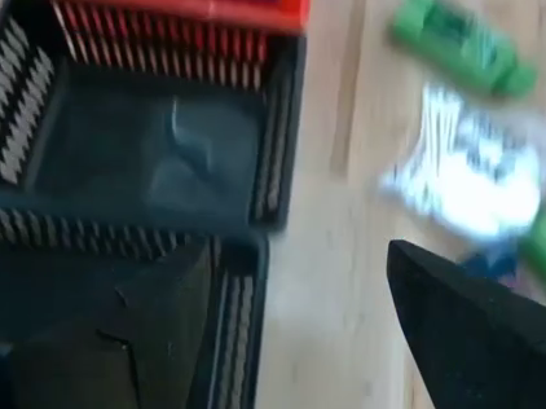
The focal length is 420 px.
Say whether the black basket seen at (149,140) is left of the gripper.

yes

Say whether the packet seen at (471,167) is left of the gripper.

no

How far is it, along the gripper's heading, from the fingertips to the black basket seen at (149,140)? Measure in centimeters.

14.3 cm

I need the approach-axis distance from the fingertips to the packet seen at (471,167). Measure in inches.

5.0 in

